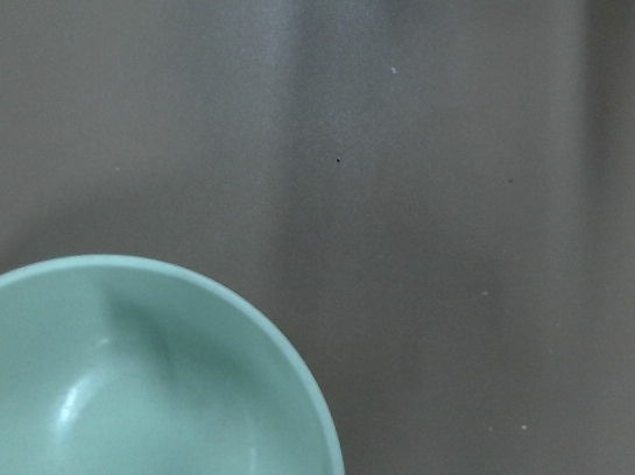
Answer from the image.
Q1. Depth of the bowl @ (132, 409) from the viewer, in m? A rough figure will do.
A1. 0.20 m

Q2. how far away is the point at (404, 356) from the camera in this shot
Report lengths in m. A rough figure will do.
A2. 0.21 m

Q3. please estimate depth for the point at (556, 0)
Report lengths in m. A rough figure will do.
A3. 0.23 m

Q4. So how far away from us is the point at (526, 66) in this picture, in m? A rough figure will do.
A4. 0.22 m

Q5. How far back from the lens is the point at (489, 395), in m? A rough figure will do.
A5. 0.21 m

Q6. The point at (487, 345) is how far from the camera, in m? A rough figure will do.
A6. 0.21 m

